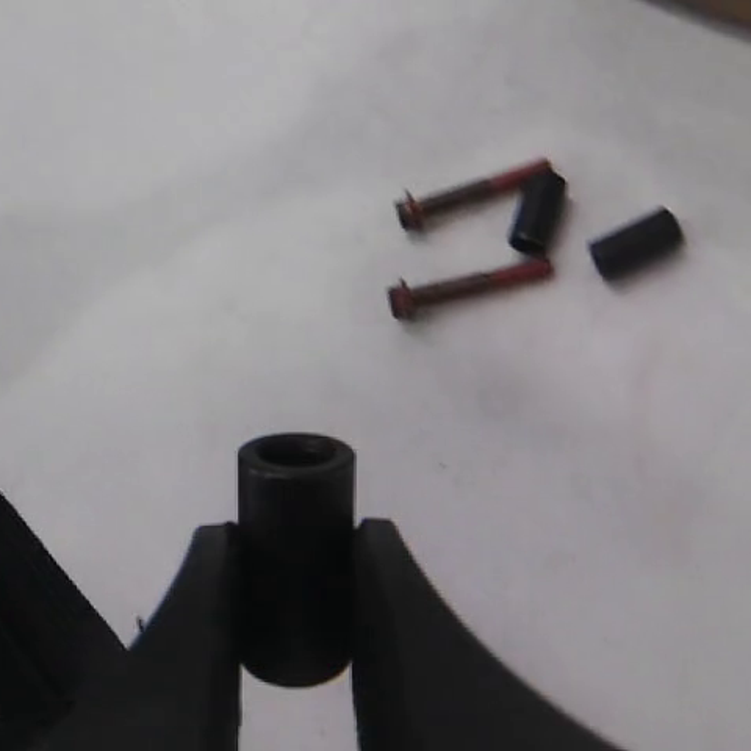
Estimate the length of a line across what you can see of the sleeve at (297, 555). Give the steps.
Real size ≈ 3.7 cm
Endpoints: (297, 432), (297, 686)
Apparent size = 686 − 432 = 254 px
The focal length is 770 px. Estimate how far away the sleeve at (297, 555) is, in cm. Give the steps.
Distance from the camera = focal length × real size ÷ apparent size = 770 × 3.7 ÷ 254 = 11.2 cm
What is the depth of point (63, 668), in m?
0.385
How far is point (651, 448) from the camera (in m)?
0.313
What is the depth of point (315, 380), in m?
0.382
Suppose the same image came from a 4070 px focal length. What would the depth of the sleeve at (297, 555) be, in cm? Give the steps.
Distance from the camera = focal length × real size ÷ apparent size = 4070 × 3.7 ÷ 254 = 59.3 cm
